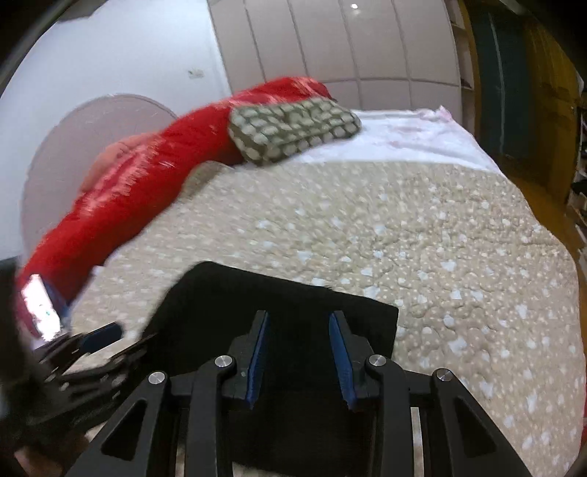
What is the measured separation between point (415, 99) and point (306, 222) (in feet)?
5.990

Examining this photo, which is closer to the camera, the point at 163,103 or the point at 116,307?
the point at 116,307

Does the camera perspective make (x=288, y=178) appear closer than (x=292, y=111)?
Yes

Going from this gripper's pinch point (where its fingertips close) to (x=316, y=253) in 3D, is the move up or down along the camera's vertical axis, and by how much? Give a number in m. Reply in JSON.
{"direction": "up", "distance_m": 0.044}

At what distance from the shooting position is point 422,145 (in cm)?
49.5

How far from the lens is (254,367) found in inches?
2.93

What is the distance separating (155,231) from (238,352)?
45.6cm

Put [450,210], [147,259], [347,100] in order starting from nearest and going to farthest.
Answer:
1. [450,210]
2. [147,259]
3. [347,100]

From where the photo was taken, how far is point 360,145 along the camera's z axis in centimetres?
56.6

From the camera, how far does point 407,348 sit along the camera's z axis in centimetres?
16.0

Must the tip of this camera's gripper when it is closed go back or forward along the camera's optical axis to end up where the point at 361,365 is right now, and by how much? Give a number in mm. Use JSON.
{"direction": "back", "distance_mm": 55}

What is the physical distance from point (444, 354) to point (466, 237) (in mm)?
162

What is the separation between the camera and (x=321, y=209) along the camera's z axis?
0.324 meters

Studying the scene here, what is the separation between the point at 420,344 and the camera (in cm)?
15.8

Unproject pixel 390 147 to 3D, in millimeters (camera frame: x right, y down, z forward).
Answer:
(257, -305, 520)

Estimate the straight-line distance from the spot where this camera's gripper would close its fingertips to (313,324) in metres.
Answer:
0.026

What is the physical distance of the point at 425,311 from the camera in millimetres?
179

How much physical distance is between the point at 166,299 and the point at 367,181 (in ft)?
1.170

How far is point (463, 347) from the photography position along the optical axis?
0.460 feet

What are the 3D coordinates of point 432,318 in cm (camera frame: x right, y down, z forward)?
(12.3, 5.2, 17.1)

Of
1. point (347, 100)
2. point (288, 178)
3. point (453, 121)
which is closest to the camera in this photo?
point (288, 178)

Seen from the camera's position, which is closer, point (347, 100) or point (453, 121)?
point (453, 121)

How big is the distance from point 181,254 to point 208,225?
7.7 centimetres

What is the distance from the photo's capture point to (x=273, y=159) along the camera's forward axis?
0.543 metres

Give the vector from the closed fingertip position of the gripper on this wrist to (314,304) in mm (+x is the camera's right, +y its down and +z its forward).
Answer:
(13, -4, 32)

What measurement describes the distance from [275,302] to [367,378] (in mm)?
109

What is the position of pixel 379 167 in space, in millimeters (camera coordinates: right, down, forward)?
(172, -191, 412)
